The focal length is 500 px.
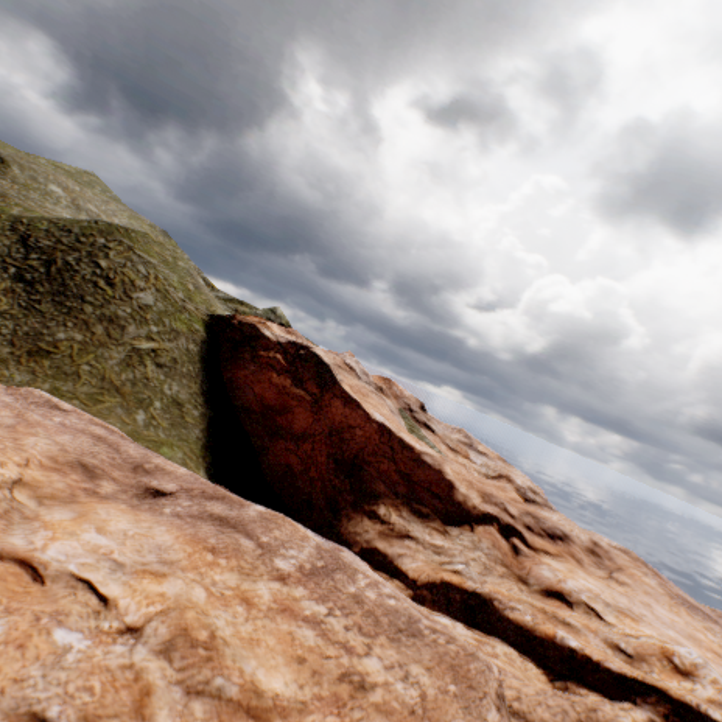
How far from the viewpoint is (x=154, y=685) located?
1162cm

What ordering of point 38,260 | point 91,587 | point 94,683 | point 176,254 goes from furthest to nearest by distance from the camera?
point 176,254
point 38,260
point 91,587
point 94,683

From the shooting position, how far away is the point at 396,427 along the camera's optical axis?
116 ft

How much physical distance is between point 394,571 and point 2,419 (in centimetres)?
2072

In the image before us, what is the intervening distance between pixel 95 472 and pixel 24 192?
1948 inches

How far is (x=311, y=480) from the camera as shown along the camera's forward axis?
103 ft

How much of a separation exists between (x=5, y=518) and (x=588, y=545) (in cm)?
3928

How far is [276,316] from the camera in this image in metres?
61.2

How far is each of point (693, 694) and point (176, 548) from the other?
2496 centimetres

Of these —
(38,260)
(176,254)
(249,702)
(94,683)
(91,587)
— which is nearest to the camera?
(94,683)

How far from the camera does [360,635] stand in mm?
15483

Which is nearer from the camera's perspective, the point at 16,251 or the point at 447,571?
the point at 447,571

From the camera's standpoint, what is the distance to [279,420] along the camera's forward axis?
113 ft

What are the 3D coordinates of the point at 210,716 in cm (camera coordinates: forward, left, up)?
(1149, 366, -868)

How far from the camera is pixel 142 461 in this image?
69.4 feet

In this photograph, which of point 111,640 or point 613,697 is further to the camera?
point 613,697

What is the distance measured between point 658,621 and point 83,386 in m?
38.7

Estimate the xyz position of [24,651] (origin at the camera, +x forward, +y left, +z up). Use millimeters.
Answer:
(11124, 8026, -6941)

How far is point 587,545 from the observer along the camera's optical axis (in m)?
39.4

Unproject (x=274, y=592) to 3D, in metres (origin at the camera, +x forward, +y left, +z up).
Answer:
(16.12, 2.90, -7.78)

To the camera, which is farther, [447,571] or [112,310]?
[112,310]

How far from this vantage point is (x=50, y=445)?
18.8m

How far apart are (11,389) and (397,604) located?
1911 centimetres
